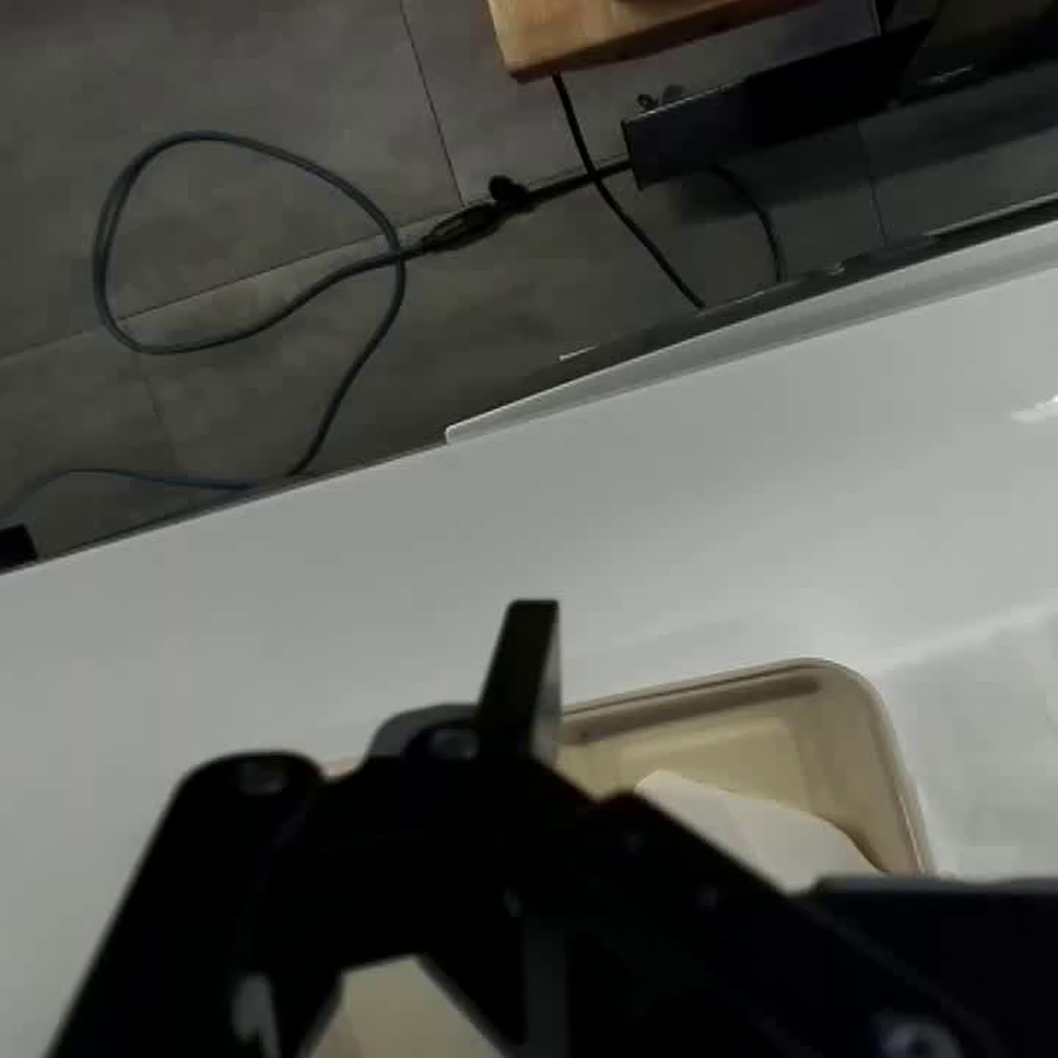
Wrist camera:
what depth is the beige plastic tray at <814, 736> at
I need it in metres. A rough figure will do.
0.44 meters
